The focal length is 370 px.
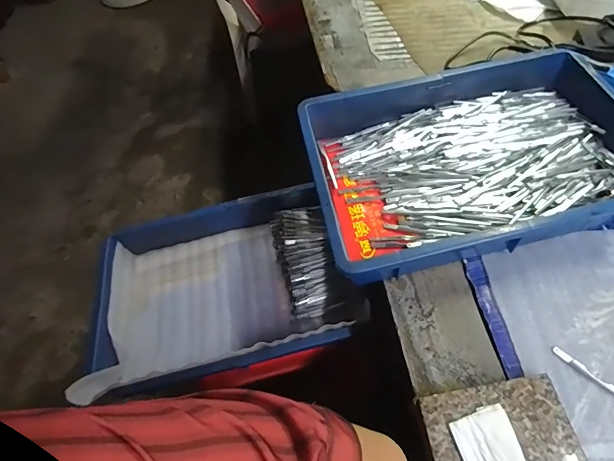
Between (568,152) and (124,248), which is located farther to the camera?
(124,248)

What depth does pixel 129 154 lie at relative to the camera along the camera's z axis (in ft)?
5.630

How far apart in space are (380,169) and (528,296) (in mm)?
260

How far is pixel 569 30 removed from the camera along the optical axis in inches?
26.12

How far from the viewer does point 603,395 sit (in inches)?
14.28

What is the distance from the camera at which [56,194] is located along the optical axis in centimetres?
199.4

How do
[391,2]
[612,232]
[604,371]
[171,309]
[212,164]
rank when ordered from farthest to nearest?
[212,164], [391,2], [171,309], [612,232], [604,371]

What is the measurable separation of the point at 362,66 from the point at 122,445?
698mm

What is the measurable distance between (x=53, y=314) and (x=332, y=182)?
1286 mm

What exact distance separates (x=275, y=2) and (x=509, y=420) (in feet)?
4.298

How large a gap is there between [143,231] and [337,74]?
0.459 metres

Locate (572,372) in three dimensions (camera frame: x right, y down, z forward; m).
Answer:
(0.286, 0.152, 0.377)

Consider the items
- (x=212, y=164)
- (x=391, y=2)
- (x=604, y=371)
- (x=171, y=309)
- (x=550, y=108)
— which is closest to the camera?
(x=604, y=371)

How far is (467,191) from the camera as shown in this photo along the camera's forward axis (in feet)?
1.602

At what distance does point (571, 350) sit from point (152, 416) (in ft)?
1.369

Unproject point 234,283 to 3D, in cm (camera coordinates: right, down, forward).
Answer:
(-12.6, 9.4, 67.9)

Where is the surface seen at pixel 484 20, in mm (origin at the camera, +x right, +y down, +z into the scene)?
(365, -433, 741)

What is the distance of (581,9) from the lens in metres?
0.652

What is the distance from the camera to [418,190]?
20.20 inches

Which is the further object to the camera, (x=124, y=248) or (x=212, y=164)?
(x=212, y=164)

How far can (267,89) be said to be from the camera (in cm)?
138.2

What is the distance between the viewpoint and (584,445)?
34.3 cm

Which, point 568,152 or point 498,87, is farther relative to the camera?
point 498,87
